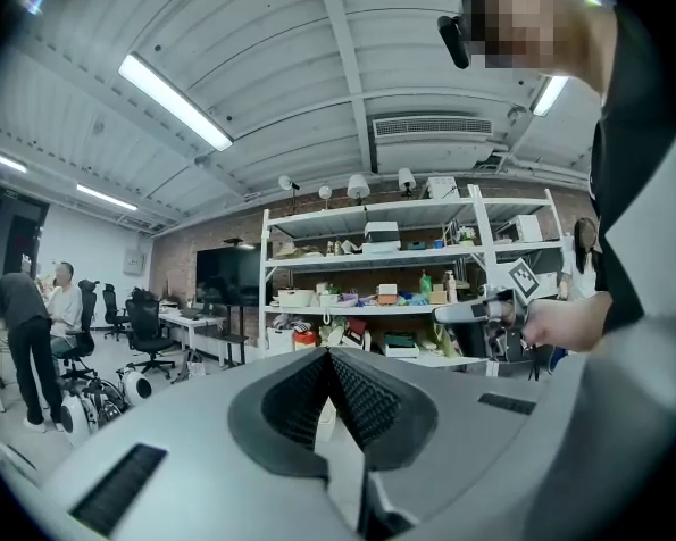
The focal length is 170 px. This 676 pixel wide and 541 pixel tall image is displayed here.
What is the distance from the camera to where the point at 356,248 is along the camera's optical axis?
1.618 meters

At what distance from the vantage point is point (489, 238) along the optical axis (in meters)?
1.163

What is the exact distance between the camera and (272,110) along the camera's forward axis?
1.248 meters

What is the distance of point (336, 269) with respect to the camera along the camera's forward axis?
2.016 metres

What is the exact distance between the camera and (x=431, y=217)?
5.277 ft

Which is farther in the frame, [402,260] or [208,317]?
[208,317]

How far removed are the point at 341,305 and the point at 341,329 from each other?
260 millimetres

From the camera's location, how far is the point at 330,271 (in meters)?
2.052

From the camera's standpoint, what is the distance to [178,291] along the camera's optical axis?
8.959ft

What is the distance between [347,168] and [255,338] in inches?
111.11

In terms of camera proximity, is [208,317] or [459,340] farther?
[208,317]

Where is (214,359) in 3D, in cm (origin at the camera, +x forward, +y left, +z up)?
(229.5, 204.2, -151.5)

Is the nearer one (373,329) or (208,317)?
(373,329)

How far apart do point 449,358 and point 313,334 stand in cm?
113.0

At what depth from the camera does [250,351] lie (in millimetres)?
2197

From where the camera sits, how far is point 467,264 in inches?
66.79

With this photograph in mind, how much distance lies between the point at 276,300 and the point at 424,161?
2.222m

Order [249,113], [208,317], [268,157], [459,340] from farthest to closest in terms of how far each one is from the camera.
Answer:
[208,317] > [268,157] > [249,113] > [459,340]

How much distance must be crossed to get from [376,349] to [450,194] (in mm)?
1604

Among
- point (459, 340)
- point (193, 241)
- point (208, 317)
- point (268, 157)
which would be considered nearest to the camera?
point (459, 340)

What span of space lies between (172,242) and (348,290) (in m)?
4.245

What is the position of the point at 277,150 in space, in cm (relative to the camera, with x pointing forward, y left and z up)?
(183.3, 76.2, 153.5)

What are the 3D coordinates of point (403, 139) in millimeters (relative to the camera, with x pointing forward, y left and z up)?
(1441, -694, 1346)
